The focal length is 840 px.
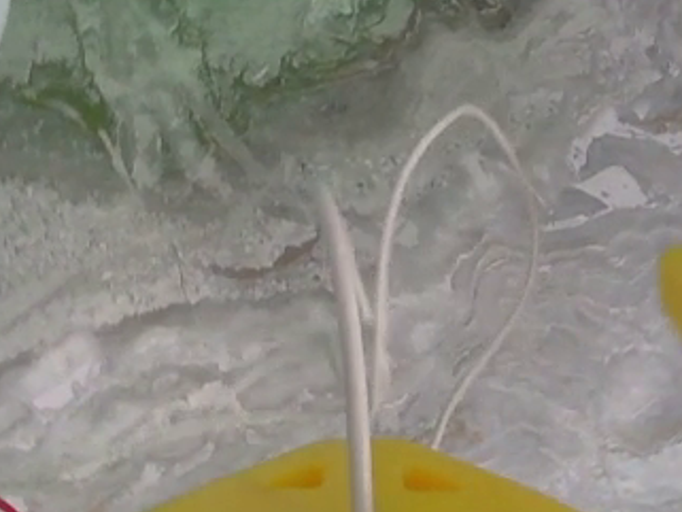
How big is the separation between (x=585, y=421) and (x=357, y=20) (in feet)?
0.57

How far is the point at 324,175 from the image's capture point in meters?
0.29

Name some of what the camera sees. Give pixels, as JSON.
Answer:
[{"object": "thin whitish cable", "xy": [385, 268]}]

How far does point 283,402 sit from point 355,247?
6.0 cm

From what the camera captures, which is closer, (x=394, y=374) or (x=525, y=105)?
(x=394, y=374)

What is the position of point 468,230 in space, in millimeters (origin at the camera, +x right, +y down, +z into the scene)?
(48, -10, 314)

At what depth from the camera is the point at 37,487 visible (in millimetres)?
227

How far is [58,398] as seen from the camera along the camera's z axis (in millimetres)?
236

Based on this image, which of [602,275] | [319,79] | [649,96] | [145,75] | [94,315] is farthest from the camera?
[649,96]

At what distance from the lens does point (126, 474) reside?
9.34 inches

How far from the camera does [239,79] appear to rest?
0.961ft

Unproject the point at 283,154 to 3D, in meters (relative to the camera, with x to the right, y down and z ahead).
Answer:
(-0.020, -0.036, 0.291)

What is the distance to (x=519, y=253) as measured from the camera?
1.051 feet

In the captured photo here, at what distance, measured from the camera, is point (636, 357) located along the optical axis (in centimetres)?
32.7

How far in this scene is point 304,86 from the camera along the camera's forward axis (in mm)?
303

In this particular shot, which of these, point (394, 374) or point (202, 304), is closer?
point (202, 304)

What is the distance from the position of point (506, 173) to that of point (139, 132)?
145mm

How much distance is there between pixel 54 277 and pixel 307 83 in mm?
116
